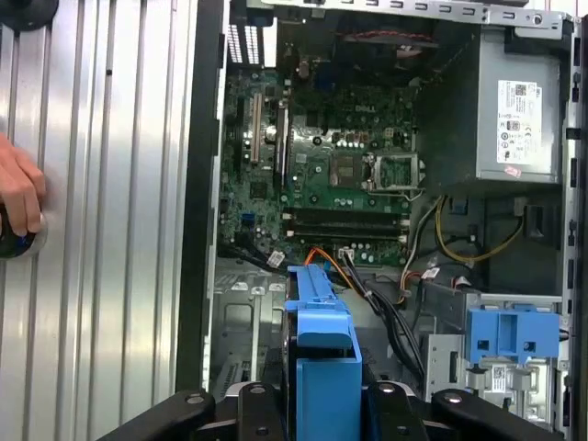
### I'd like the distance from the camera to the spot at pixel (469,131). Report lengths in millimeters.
The spot at pixel (469,131) has a depth from the camera of 350 millimeters.

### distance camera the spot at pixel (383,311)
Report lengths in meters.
Seen from the camera, the spot at pixel (383,311) lies at a depth of 0.406 meters.

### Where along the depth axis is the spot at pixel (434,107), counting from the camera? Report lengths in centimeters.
The spot at pixel (434,107) is at a depth of 43.2 centimeters.

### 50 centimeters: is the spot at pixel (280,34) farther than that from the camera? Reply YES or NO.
NO

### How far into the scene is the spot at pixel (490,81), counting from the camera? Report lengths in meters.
Measured from the camera, the spot at pixel (490,81) is 0.336 meters away.

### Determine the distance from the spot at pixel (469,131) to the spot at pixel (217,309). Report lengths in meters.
From the spot at pixel (469,131) to the spot at pixel (217,309) it is 0.354 meters.

